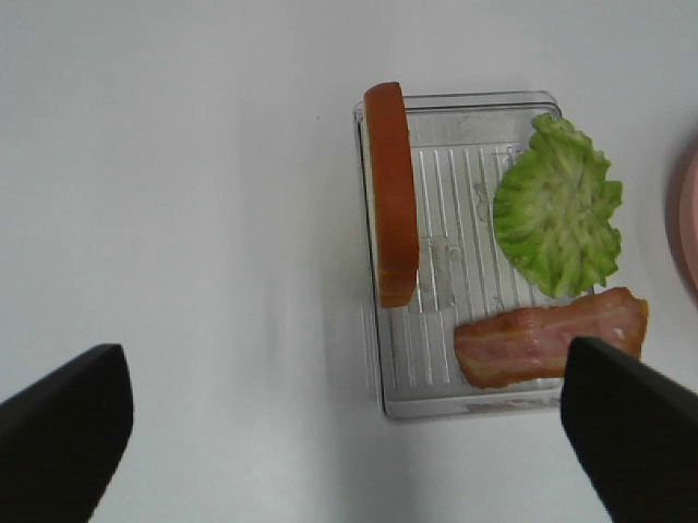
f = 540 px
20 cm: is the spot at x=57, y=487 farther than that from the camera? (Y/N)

N

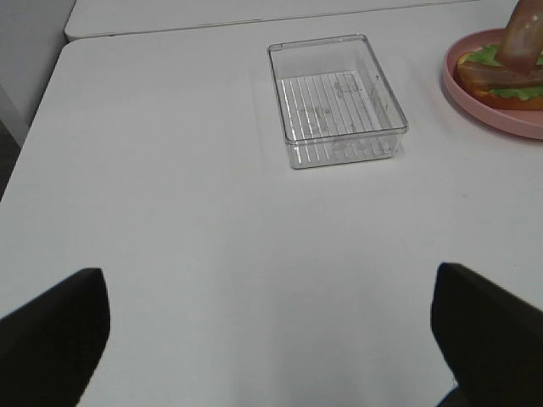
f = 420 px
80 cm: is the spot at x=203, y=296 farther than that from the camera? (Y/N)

N

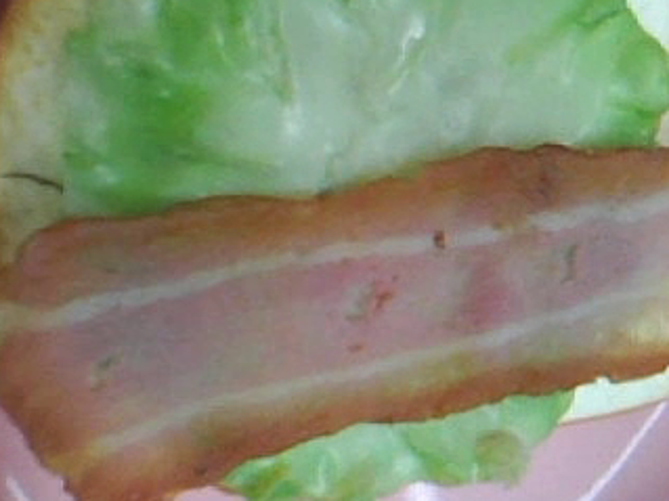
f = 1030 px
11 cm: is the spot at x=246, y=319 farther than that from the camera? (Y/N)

Y

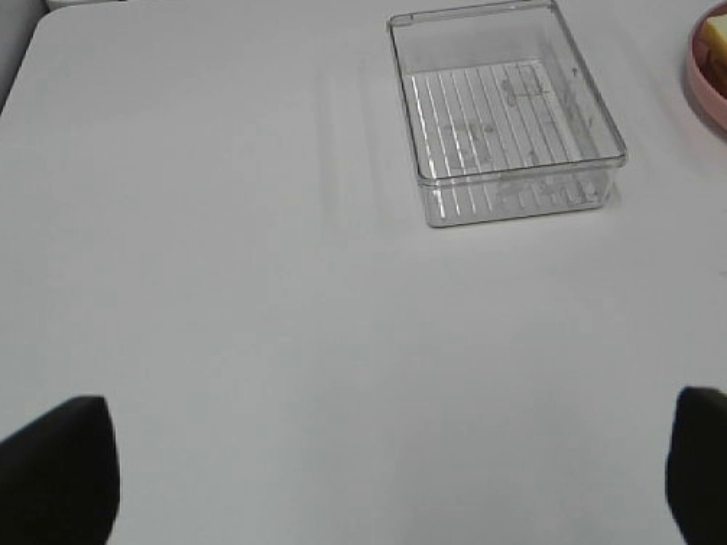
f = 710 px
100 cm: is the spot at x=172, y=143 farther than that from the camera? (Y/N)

N

